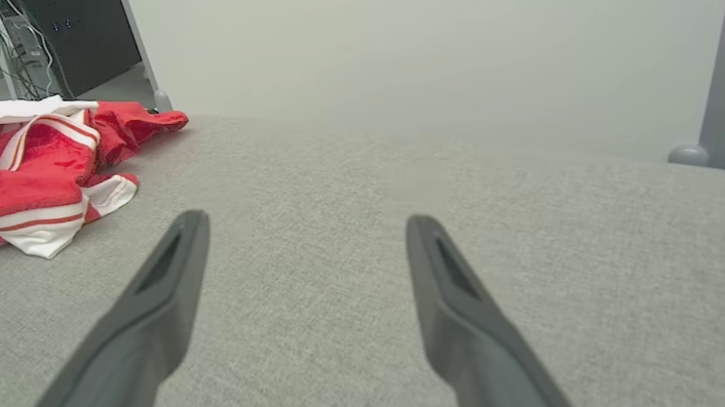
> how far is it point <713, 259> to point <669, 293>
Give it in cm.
3.9 cm.
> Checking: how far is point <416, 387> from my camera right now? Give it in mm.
208 mm.
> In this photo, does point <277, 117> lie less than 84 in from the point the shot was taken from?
Yep.
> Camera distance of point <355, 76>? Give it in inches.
30.7 in.
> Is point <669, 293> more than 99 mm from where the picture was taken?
Yep.
